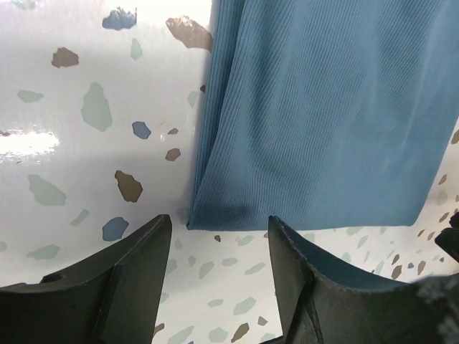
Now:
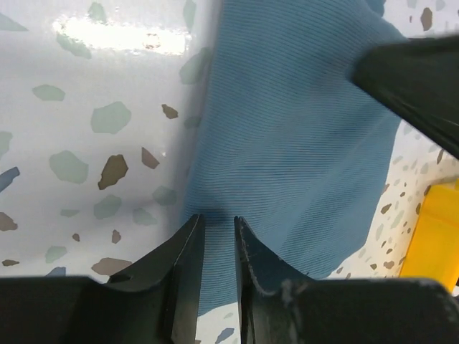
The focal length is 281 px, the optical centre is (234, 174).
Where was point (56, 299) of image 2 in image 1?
on the gripper
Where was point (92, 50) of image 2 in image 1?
out of view
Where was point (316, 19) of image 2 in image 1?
out of view
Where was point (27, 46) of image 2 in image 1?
out of view
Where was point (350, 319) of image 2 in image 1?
on the gripper
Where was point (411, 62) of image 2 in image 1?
out of view
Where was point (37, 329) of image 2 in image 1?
on the gripper
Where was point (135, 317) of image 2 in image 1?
on the gripper
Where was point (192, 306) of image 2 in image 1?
on the gripper
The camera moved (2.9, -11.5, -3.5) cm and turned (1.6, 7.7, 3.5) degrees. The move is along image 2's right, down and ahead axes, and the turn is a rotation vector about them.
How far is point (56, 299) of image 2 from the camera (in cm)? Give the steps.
Same point in image 1: it moves with the camera, so can't triangulate
Depth ≈ 3.3 cm
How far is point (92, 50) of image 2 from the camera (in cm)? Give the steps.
Same point in image 1: out of view, so can't triangulate
Depth ≈ 12.4 cm
